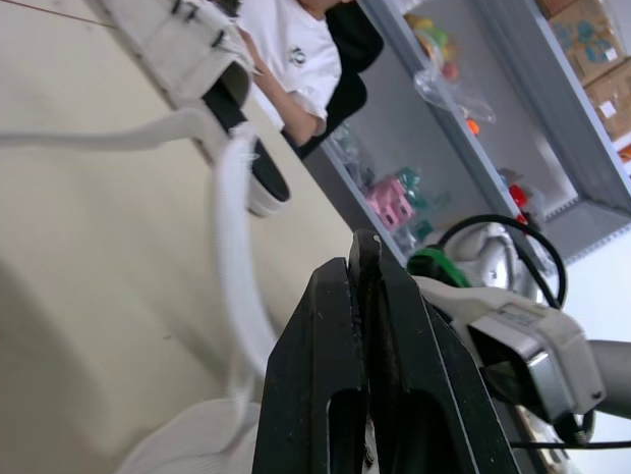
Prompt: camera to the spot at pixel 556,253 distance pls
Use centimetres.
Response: 27.1 centimetres

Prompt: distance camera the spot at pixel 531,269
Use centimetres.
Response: 25.0 centimetres

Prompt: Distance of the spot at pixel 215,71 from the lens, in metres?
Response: 0.315 metres

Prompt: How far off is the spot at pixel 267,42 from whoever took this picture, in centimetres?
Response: 100.9 centimetres

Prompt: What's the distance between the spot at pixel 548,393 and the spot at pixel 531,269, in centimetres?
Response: 11.3 centimetres

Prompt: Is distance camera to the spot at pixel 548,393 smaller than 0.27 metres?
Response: yes

